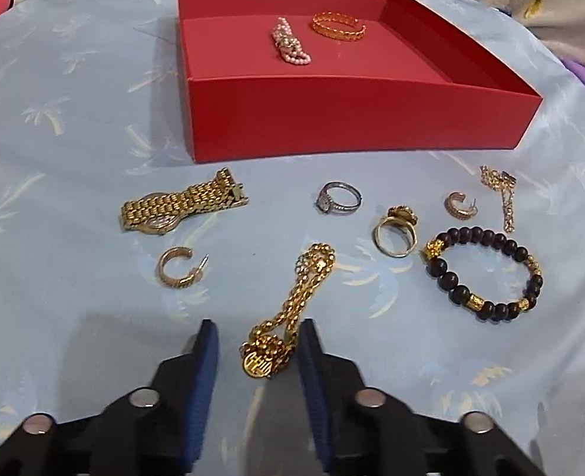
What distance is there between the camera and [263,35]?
29.4 cm

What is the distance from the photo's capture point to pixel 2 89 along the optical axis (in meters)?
0.214

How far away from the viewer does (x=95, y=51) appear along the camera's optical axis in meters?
0.258

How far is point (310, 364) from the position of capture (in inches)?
3.83

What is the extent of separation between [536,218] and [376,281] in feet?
0.440

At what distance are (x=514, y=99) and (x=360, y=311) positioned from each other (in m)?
0.180

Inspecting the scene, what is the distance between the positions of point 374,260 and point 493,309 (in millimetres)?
61

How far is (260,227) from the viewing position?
0.160 metres

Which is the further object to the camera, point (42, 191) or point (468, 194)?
point (468, 194)

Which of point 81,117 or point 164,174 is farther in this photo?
point 81,117

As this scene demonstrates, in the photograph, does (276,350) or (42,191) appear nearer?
(276,350)

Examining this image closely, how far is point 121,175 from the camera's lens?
0.168 meters

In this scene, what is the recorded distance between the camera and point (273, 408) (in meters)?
0.113

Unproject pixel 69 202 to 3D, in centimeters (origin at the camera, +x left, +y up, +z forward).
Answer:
(10.8, 1.8, 15.3)

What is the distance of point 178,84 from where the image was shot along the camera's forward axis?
0.230 m

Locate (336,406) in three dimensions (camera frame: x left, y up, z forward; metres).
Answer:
(-0.011, -0.039, 0.078)

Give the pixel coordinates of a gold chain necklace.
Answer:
(290, 312)

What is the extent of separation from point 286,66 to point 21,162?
0.658ft
